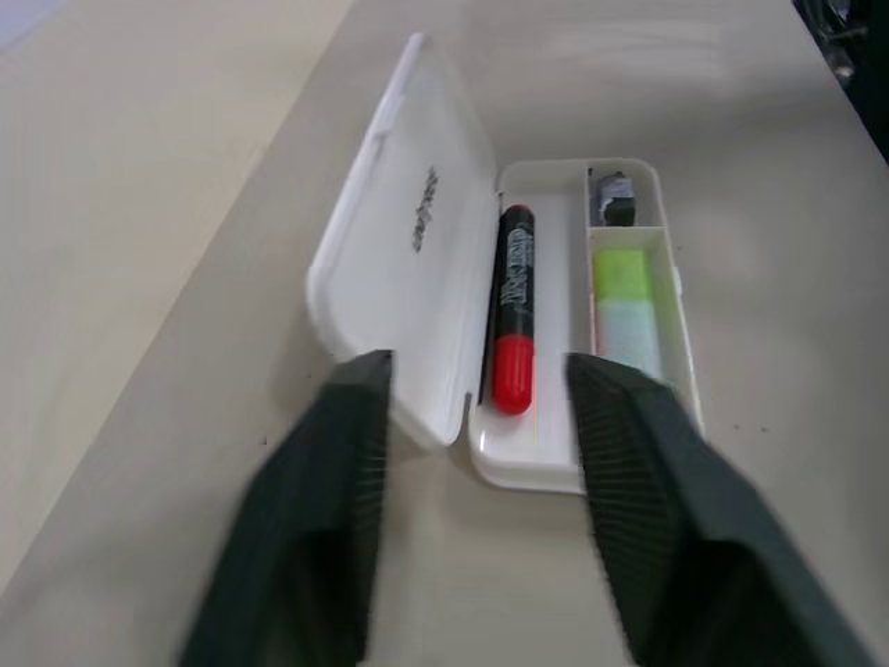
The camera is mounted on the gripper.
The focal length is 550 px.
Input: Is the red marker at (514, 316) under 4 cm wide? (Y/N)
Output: Y.
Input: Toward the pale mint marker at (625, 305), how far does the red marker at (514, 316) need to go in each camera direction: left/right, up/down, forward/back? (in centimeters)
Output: Right by 5.1 cm; up by 0.5 cm; forward by 1.1 cm.
